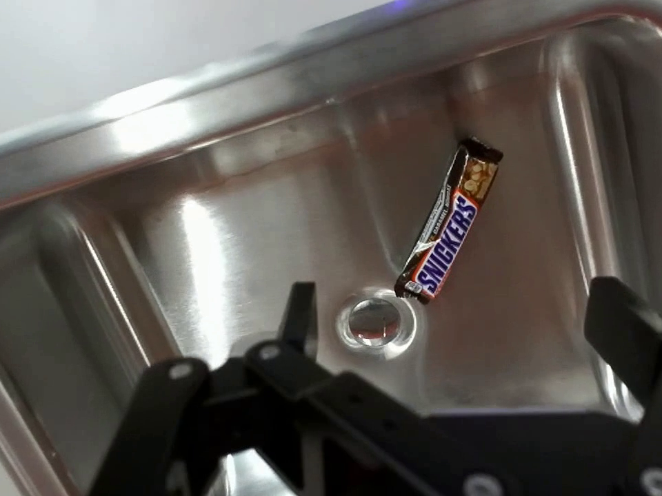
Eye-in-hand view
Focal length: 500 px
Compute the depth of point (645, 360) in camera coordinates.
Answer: 123 millimetres.
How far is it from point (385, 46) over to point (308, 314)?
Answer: 159 millimetres.
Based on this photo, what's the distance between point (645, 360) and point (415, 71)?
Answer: 172 millimetres.
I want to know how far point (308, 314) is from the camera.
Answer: 135 millimetres.
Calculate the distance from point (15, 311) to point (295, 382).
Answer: 307 millimetres.
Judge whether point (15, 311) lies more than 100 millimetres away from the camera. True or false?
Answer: True.
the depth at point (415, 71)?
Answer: 245 millimetres.
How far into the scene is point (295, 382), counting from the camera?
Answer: 102 millimetres.
